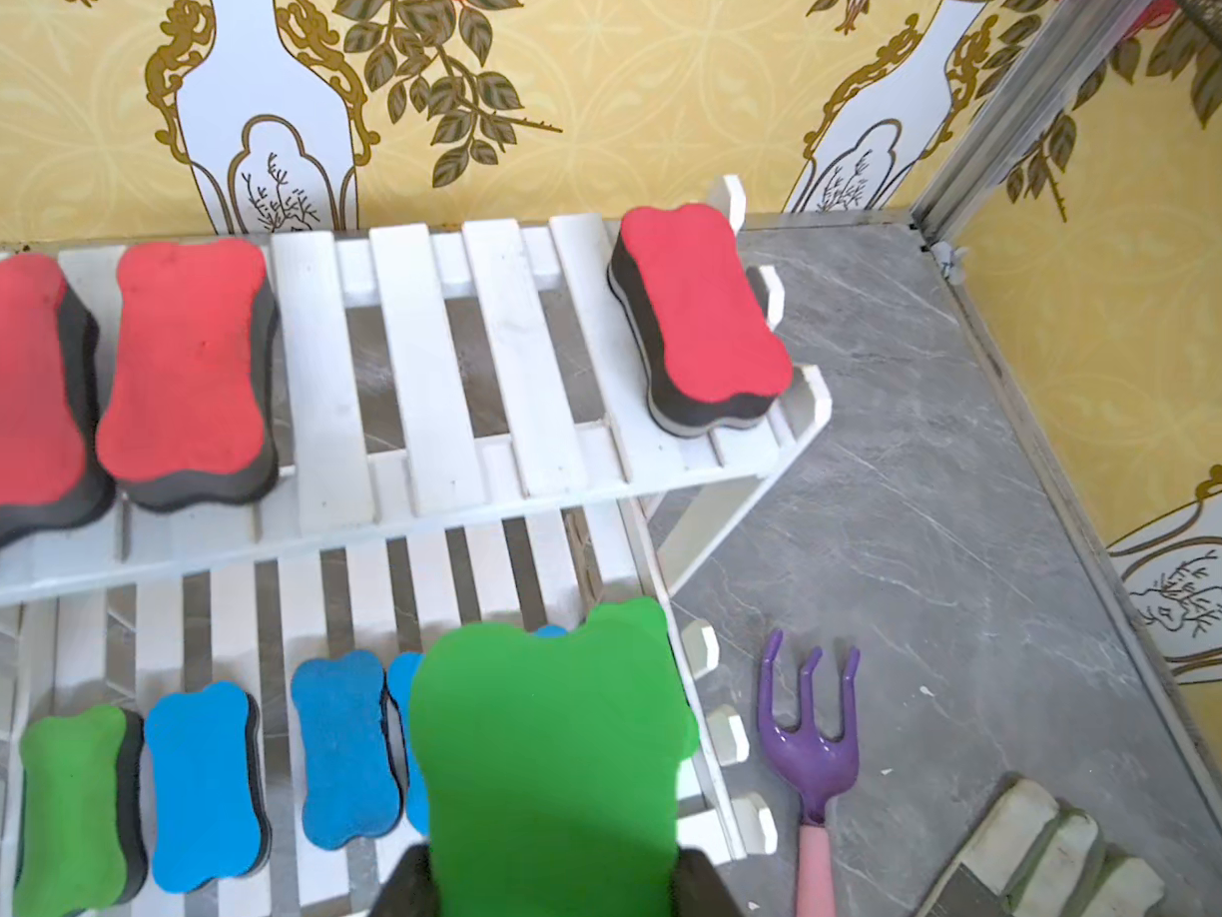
What is the real-world size of the outermost red eraser at (189, 414) at its longest (cm)?

About 6.9 cm.

The outermost red eraser at (189, 414) and the green eraser at (82, 846): which of them is farther from the lens?

The green eraser.

